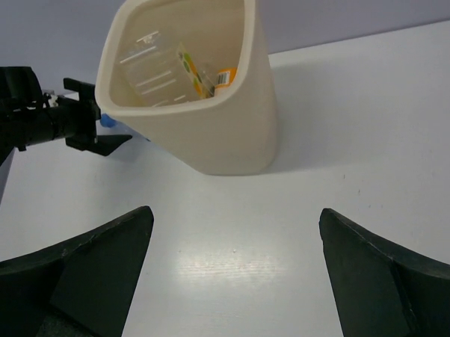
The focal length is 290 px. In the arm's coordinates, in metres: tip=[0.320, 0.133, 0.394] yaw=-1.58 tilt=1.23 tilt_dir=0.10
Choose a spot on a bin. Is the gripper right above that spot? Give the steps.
Bin: pixel (223, 134)
Going straight down, the gripper lands at: (309, 262)
Error right in the image ≈ -0.079 m
Error up in the image ≈ 0.148 m
Image right, in the arm's axes = (cos(yaw), sin(yaw)) = (cos(-1.58), sin(-1.58)) = (-0.009, -1.000)
Image up, in the arm's axes = (-sin(yaw), cos(yaw)) = (1.000, -0.009)
Move = error right × image right + error up × image up = -0.079 × (-0.009, -1.000) + 0.148 × (1.000, -0.009) = (0.149, 0.078) m
Goal = tip + move = (0.320, 0.133) + (0.149, 0.078) = (0.469, 0.211) m
Distance to move = √(0.149² + 0.078²) = 0.168 m
Lined up (within 0.02 m)? 0.168 ≥ 0.02, so no
